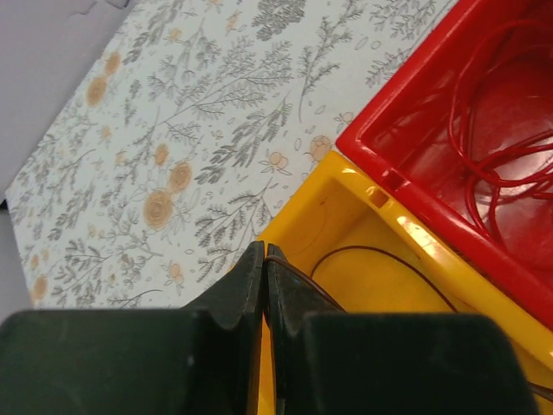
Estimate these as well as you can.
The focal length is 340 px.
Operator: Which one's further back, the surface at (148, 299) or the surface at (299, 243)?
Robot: surface at (148, 299)
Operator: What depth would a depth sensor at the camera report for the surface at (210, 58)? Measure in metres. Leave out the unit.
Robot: 0.328
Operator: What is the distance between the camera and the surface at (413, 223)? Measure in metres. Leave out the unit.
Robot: 0.142
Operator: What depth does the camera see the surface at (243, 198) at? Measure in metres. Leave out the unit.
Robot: 0.283
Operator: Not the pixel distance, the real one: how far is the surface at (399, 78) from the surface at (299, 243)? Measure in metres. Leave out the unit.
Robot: 0.097
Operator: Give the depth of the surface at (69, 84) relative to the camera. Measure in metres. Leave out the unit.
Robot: 0.444
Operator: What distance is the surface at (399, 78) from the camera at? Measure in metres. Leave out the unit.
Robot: 0.154
